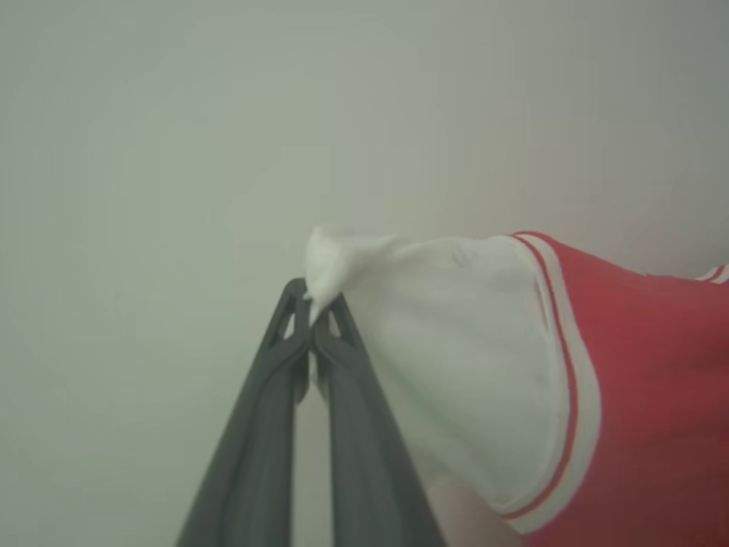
- the spot at pixel <230, 103> camera distance: 228 mm
- depth to the spot at pixel <355, 41>: 237 mm
- sensor-to-spot at pixel <91, 387> distance: 233 mm
- 3D dist the spot at pixel <355, 41> to the spot at pixel <230, 103>: 91 mm
- closest to lens, the spot at pixel <601, 112> or the spot at pixel <51, 221>: the spot at pixel <51, 221>
- distance from the spot at pixel <51, 221> to the spot at pixel <463, 59>: 293 mm
